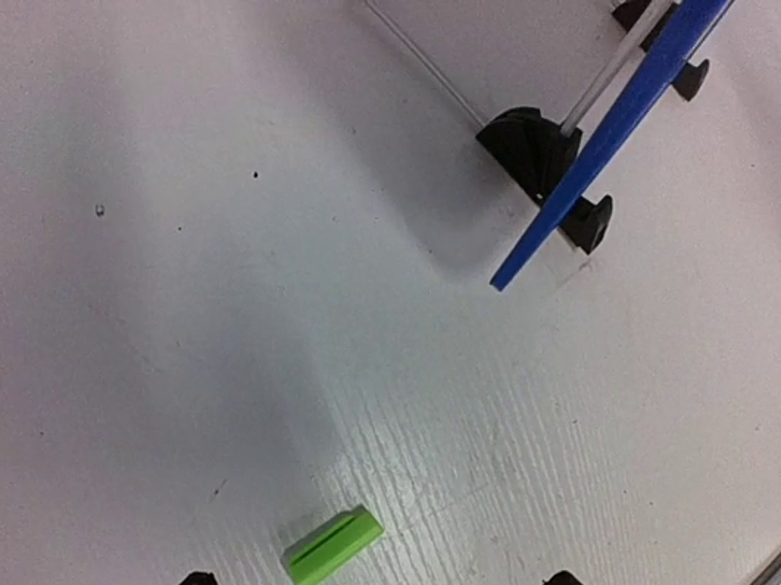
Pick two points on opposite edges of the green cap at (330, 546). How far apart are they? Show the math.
Actual size ≈ 1.8 cm
Edge pixels: (316, 527), (344, 564)
Apparent size = √((344 − 316)² + (564 − 527)²) = 46 px
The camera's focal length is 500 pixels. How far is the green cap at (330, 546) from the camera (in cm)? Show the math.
Depth = focal length × actual size ÷ apparent size = 500 × 1.8 ÷ 46 = 19.6 cm
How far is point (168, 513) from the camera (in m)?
0.173
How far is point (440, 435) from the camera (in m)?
0.202
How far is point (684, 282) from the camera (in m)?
0.244
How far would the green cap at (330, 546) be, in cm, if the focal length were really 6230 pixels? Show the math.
Depth = focal length × actual size ÷ apparent size = 6230 × 1.8 ÷ 46 = 243.8 cm
